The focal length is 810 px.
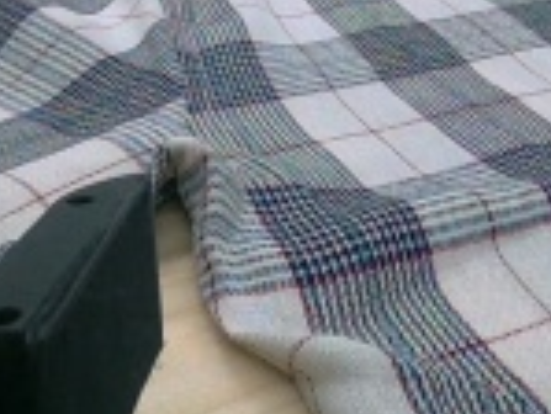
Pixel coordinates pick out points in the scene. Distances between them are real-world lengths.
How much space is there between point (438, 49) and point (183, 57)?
0.305 feet

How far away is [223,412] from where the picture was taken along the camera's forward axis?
0.17m

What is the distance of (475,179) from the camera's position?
0.22m

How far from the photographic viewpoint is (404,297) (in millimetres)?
186

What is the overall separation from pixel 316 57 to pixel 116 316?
0.21 metres

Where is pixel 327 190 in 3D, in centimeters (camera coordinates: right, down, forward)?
(1.4, -0.5, 21.4)

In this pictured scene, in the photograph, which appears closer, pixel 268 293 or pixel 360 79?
pixel 268 293

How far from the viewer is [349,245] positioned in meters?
0.19

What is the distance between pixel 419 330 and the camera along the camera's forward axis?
179 millimetres

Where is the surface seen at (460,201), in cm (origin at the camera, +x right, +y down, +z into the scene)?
(4.7, -0.1, 20.0)

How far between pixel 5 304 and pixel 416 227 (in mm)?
134

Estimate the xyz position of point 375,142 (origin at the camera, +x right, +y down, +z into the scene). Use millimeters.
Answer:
(31, -20, 241)

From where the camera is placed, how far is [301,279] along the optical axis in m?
0.18

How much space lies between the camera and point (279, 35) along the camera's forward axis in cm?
30.3

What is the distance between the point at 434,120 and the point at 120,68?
0.11 meters

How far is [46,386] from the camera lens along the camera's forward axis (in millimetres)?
69

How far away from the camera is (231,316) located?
178mm

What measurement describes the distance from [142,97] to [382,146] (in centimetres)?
8.0

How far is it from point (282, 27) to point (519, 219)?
0.14 m
